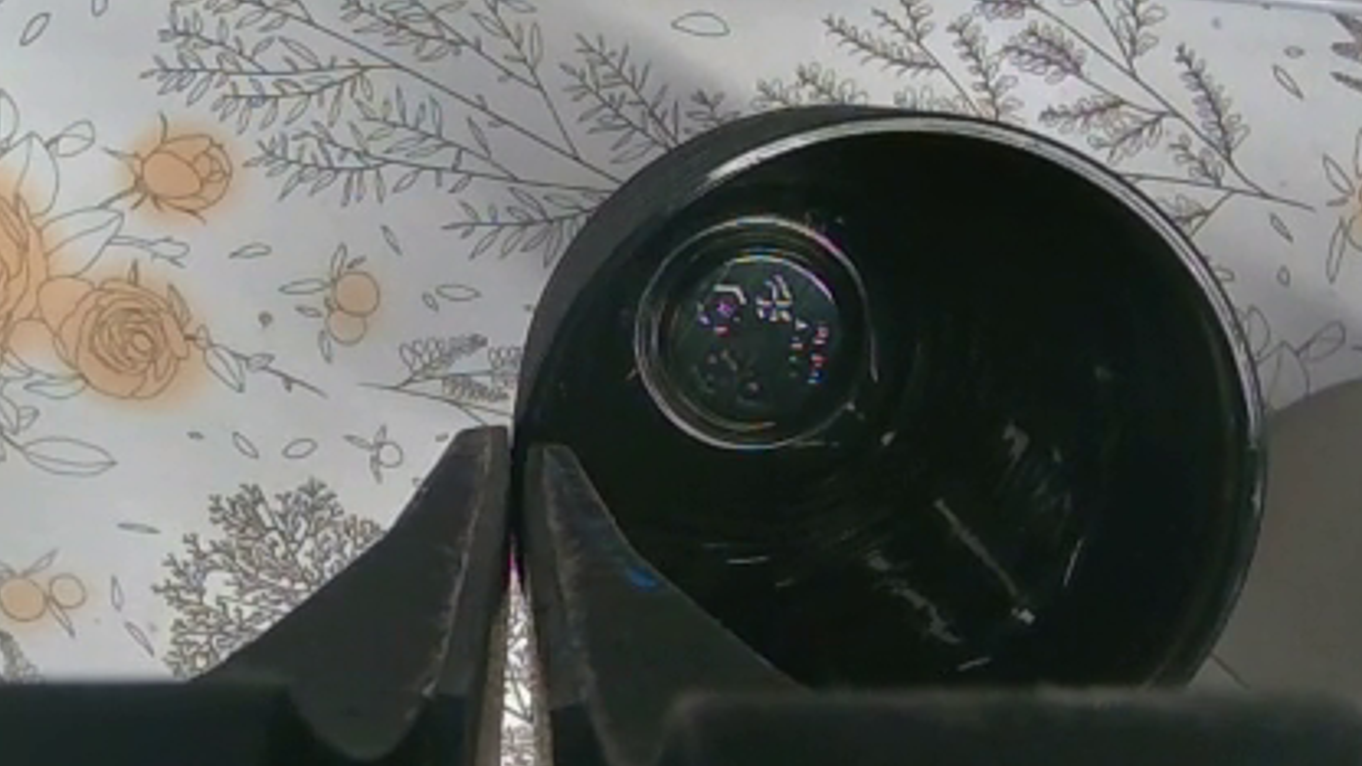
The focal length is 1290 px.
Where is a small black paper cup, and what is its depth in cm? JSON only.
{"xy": [885, 371], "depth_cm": 21.1}
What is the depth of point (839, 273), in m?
0.212
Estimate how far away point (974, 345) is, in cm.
19.3
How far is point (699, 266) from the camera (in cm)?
22.2
